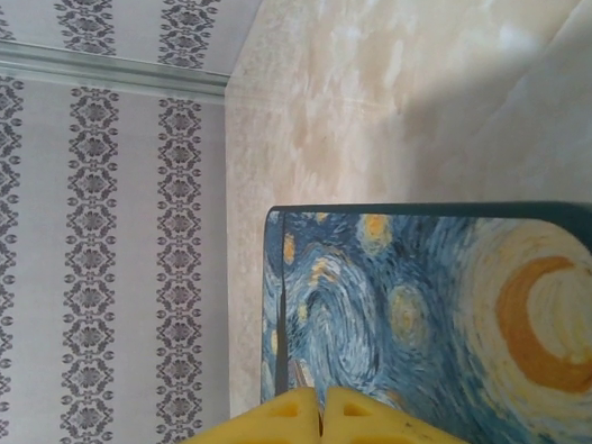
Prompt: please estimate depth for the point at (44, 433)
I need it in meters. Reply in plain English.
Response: The depth of the point at (44, 433) is 0.638 m.

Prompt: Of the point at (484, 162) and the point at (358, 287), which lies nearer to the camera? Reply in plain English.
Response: Of the point at (358, 287) and the point at (484, 162), the one nearer the lens is the point at (358, 287).

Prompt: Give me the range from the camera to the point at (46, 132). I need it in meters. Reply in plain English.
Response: The picture puts the point at (46, 132) at a depth of 0.711 m.

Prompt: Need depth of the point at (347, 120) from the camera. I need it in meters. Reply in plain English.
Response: From the lens, the point at (347, 120) is about 0.303 m away.

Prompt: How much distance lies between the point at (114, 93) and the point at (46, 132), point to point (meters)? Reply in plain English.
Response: The segment joining the point at (114, 93) and the point at (46, 132) has a length of 0.121 m.

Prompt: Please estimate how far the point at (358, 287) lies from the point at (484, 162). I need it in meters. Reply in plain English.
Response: Going straight from the point at (358, 287) to the point at (484, 162) covers 0.090 m.

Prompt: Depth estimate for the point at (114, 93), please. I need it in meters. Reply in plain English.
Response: Looking through the camera, the point at (114, 93) is about 0.754 m away.

